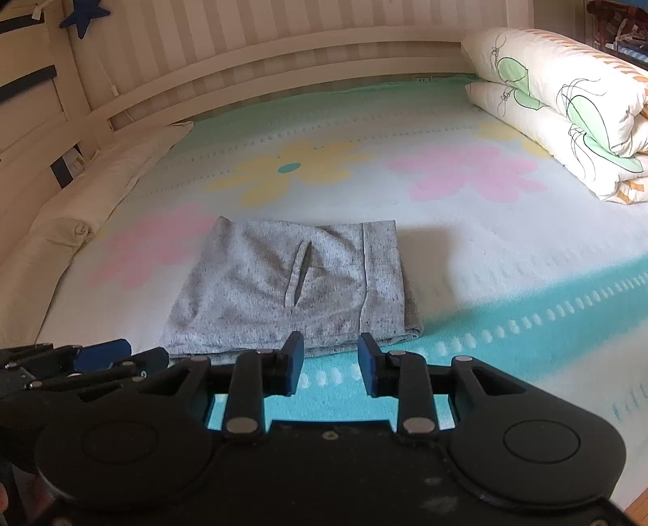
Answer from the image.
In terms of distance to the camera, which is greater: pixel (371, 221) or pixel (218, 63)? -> Of pixel (371, 221) and pixel (218, 63), the camera is farther from pixel (218, 63).
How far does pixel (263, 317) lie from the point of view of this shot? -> The estimated depth of pixel (263, 317) from the camera is 12.7 inches.
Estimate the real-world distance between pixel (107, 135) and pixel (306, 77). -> A string stretched from pixel (107, 135) to pixel (306, 77) would measure 37.7 inches.
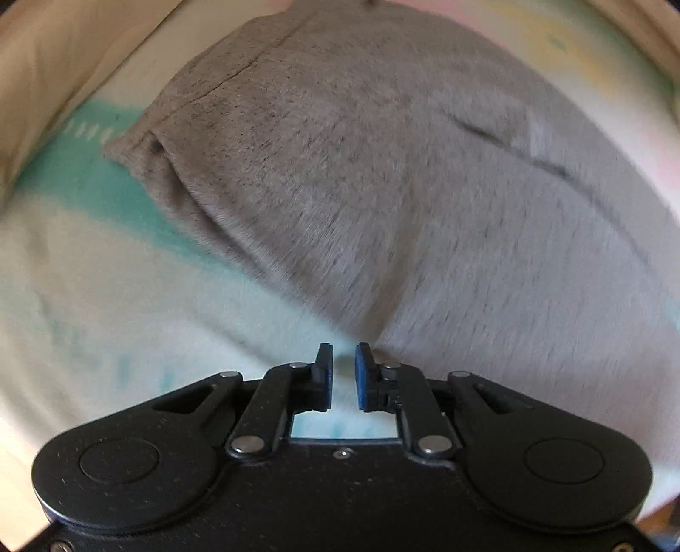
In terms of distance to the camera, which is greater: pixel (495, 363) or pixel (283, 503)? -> Of pixel (495, 363) and pixel (283, 503), the camera is farther from pixel (495, 363).
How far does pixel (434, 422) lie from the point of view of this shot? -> The estimated depth of pixel (434, 422) from the camera is 2.7 inches.
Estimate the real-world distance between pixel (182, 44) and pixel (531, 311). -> A string stretched from pixel (182, 44) to pixel (531, 311) would measure 16.1 inches.
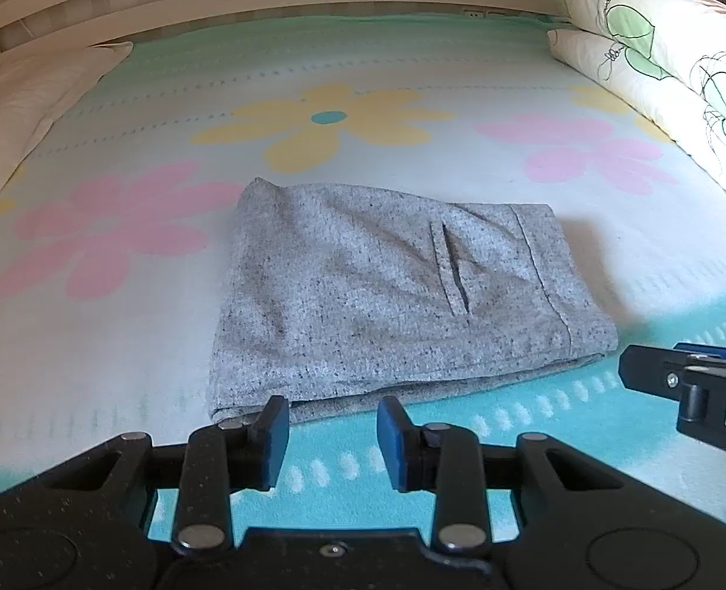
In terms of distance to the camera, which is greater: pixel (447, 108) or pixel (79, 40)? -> Of pixel (447, 108) and pixel (79, 40), the camera is farther from pixel (79, 40).
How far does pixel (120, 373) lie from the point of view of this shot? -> The estimated depth of pixel (120, 373) from the camera is 11.2 inches.
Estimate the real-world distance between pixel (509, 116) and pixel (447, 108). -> A string stretched from pixel (509, 116) to pixel (447, 108) would measure 3.6 inches.
